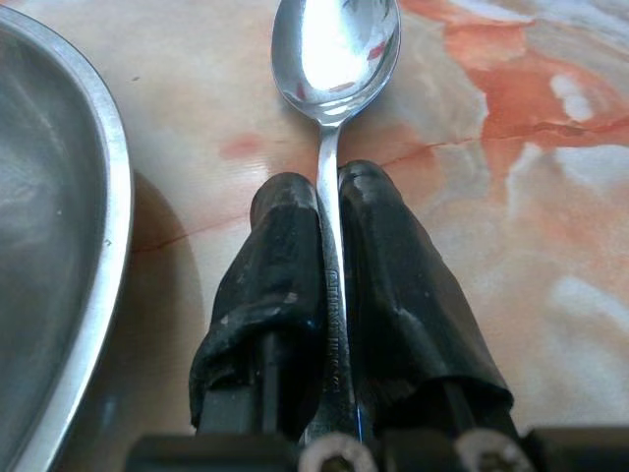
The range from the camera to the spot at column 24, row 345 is 8.9 centimeters.
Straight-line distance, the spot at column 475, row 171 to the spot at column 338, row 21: 6.7 centimeters.
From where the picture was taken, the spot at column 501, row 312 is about 9.5 centimeters away.
